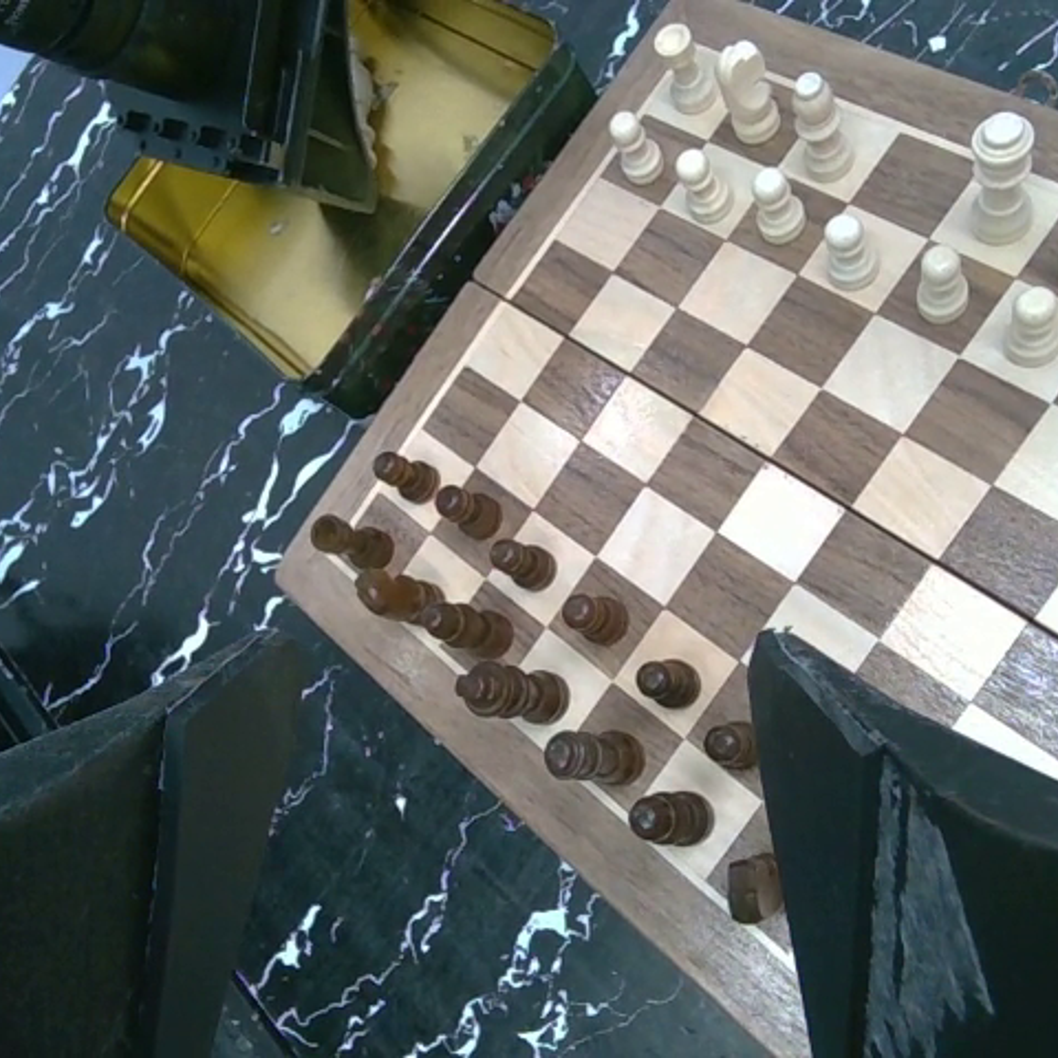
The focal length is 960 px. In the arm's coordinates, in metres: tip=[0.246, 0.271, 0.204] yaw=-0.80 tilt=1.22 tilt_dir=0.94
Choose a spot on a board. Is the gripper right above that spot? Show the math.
Board: at (867, 486)
Going straight down, the gripper lands at: (760, 741)
Error right in the image ≈ 0.040 m
Error up in the image ≈ 0.076 m
Image right, in the arm's axes = (cos(yaw), sin(yaw)) = (cos(-0.80), sin(-0.80)) = (0.697, -0.717)
Image up, in the arm's axes = (-sin(yaw), cos(yaw)) = (0.717, 0.697)
Move = error right · image right + error up · image up = 0.040 · (0.697, -0.717) + 0.076 · (0.717, 0.697) = (0.082, 0.024) m
Target = tip + move = (0.246, 0.271) + (0.082, 0.024) = (0.328, 0.295) m
Distance to move = √(0.082² + 0.024²) = 0.085 m
Lined up (within 0.02 m)? 0.085 ≥ 0.02, so no
